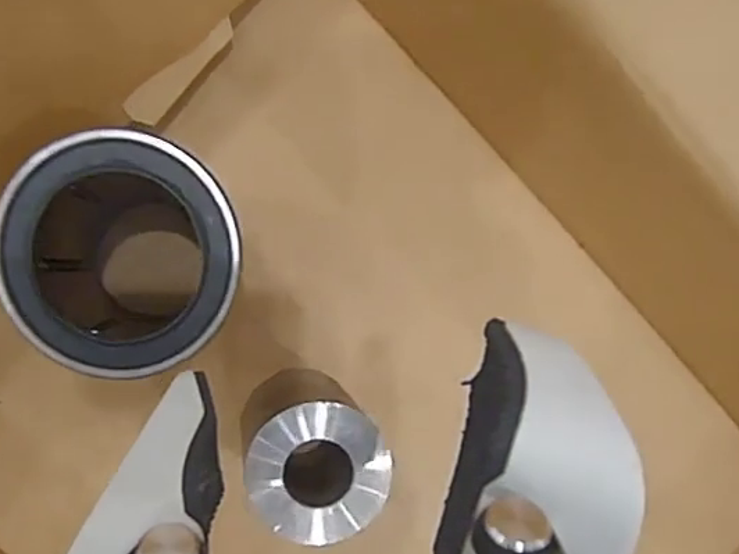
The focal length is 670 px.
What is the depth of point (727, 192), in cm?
14.5
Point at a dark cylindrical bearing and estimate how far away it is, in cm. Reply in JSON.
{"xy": [114, 239], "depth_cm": 19.8}
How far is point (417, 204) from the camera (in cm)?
20.6
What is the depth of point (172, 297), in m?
0.205
